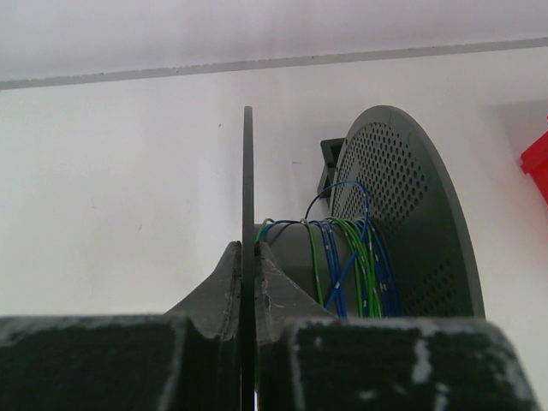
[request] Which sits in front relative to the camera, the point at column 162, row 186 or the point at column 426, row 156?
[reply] the point at column 426, row 156
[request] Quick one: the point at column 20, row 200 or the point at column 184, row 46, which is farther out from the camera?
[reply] the point at column 184, row 46
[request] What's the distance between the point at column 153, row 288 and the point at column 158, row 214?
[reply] 9.7 centimetres
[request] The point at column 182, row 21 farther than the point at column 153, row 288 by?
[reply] 9.4 centimetres
